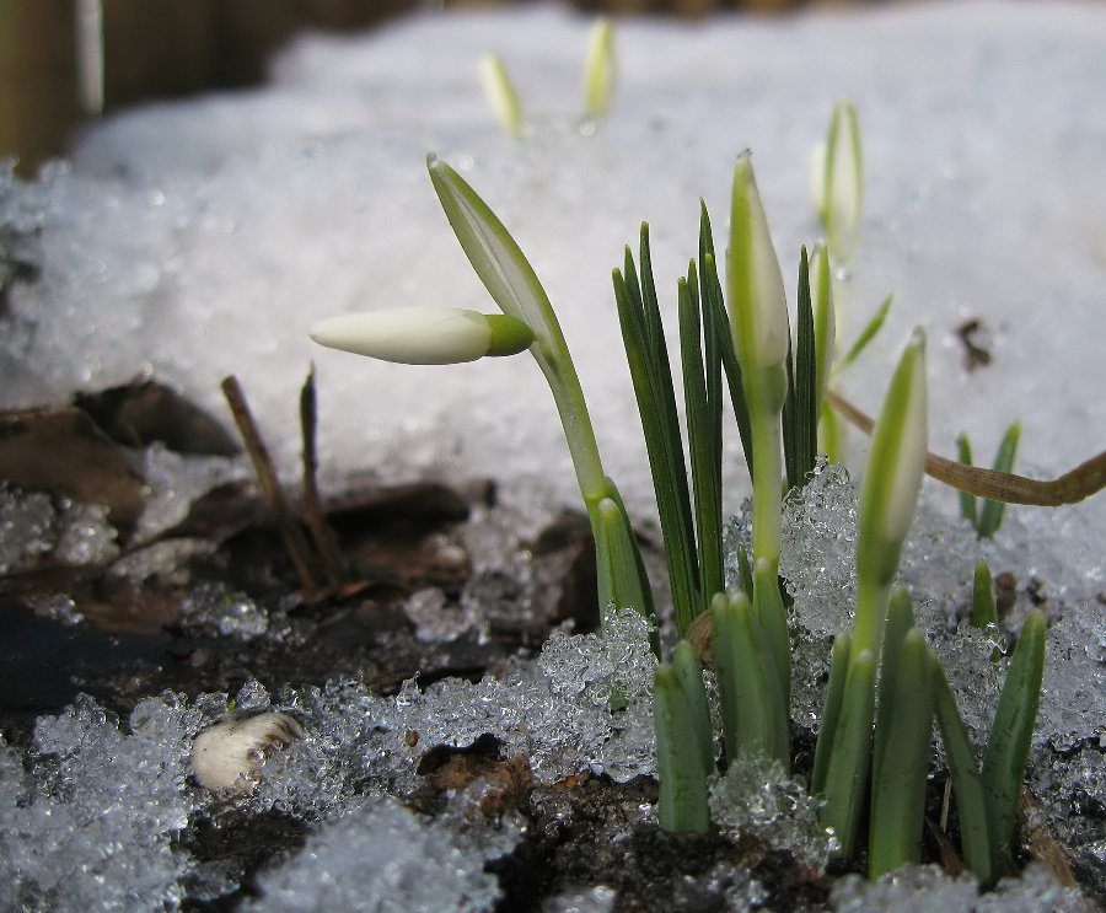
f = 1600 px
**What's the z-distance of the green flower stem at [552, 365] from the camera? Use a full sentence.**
The range from the camera to the green flower stem at [552, 365] is 189 mm.

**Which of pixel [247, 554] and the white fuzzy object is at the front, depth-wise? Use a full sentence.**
When pixel [247, 554] and the white fuzzy object are compared by distance to the camera, the closer is the white fuzzy object.

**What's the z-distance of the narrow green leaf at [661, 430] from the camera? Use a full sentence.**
The z-distance from the camera to the narrow green leaf at [661, 430] is 194 mm.

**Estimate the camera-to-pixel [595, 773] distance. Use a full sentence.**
Along the camera's viewing axis, pixel [595, 773] is 197 mm out.

